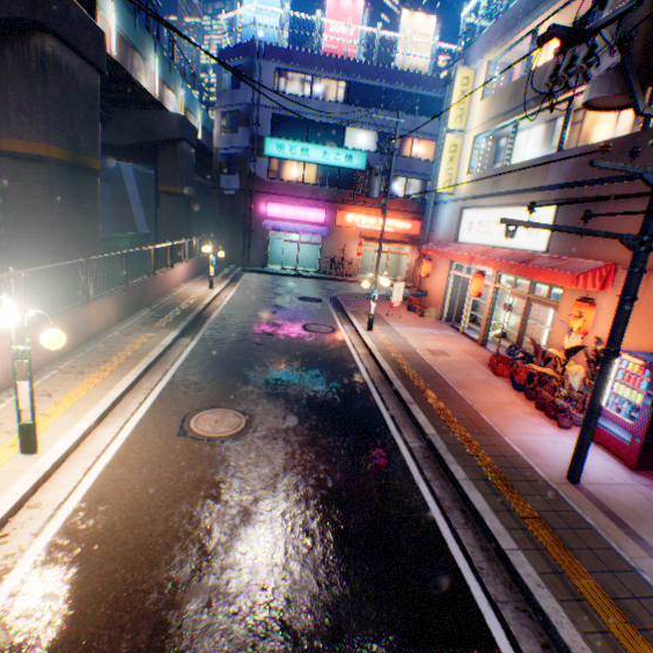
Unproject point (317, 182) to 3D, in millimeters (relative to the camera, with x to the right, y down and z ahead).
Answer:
(-666, -11460, 29014)

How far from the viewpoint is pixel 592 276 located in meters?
8.49

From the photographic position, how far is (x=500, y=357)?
39.3ft

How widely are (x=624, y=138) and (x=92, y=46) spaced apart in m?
15.5

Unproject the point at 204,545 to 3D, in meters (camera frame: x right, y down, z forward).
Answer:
(-1.51, 2.72, 4.75)

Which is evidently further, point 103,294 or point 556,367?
point 103,294

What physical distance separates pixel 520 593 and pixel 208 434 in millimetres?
5337

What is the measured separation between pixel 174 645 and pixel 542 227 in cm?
654

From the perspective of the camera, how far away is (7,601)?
391 cm

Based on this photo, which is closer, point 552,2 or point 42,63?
point 42,63

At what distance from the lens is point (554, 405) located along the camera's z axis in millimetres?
8795

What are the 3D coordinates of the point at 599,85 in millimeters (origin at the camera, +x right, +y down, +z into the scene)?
(4009, -3553, 5217)

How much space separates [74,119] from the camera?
1130 centimetres

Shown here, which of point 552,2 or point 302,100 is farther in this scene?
point 302,100

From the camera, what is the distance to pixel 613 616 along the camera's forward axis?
413 cm

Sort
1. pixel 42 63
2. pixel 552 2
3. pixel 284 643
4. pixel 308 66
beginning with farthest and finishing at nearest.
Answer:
pixel 308 66 → pixel 552 2 → pixel 42 63 → pixel 284 643

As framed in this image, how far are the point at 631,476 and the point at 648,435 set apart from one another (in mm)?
819

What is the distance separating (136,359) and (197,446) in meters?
4.01

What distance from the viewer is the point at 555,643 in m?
3.94

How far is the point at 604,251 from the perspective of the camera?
30.0 feet

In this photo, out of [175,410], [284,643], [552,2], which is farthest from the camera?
[552,2]

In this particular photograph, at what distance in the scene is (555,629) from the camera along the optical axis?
395 cm

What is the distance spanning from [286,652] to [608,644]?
3.29 meters
